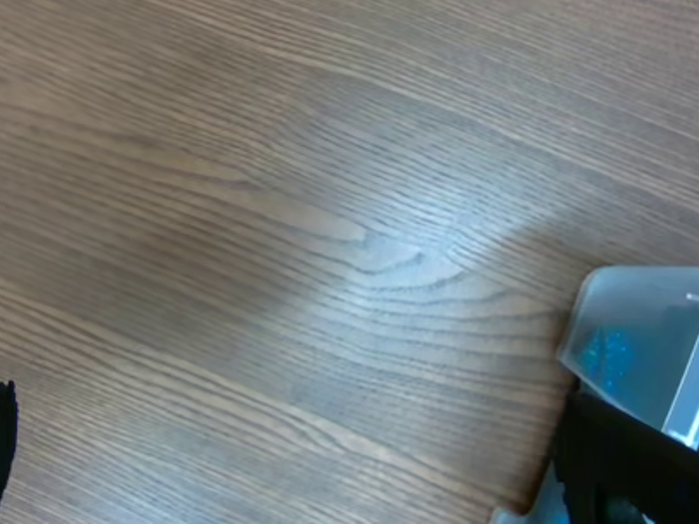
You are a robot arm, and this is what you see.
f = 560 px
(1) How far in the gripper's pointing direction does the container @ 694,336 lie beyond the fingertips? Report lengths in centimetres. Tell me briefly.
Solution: 11.4 cm more.
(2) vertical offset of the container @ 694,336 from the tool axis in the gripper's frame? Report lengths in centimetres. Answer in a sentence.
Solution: Shift 7.4 cm down.
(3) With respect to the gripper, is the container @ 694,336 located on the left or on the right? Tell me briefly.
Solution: Right!
